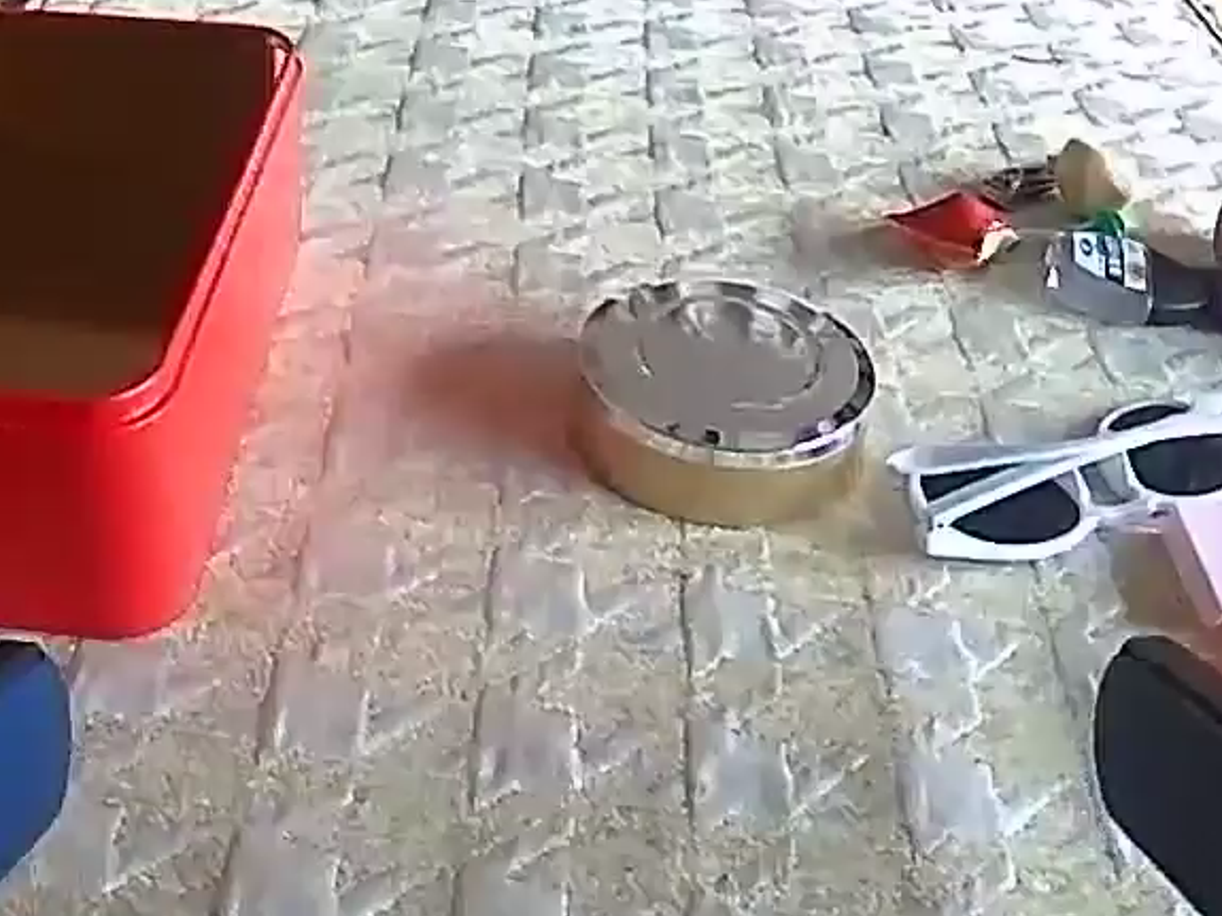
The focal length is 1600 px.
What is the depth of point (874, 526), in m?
0.39
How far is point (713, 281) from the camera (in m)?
0.48
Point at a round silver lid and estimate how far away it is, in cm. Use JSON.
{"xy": [715, 368], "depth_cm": 40.4}
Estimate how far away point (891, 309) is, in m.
0.47
